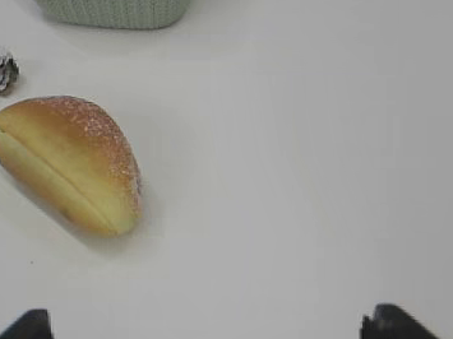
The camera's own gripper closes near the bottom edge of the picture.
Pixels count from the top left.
The bread seen at x=66, y=162 is positioned to the gripper's left.
The remaining forward travel before the fingers are even with the bread seen at x=66, y=162 is twenty-four centimetres.
